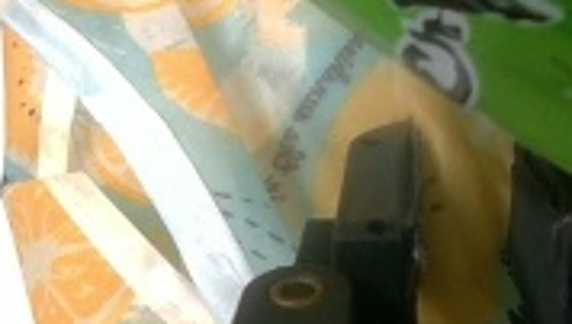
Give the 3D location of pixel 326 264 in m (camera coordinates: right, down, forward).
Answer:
(0.005, 0.012, 0.081)

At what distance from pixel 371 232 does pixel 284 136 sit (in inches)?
1.84

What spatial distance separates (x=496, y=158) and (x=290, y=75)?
4.1 cm

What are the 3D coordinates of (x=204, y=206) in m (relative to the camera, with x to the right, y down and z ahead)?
(-0.010, 0.006, 0.095)

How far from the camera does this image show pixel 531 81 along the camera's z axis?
0.189 ft

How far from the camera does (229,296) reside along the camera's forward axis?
8.6cm

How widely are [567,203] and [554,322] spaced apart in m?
0.014

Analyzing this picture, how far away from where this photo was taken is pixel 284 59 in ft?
0.393

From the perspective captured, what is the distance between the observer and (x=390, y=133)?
0.322ft

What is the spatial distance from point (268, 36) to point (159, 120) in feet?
0.106

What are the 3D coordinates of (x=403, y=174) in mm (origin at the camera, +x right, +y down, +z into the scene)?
(15, 2, 86)

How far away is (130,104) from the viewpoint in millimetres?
96

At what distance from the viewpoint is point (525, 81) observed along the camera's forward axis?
58 mm

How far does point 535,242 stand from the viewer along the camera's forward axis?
81 mm

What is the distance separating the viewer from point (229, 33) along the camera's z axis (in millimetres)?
124

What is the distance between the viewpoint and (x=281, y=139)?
0.120m

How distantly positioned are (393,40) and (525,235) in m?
0.035
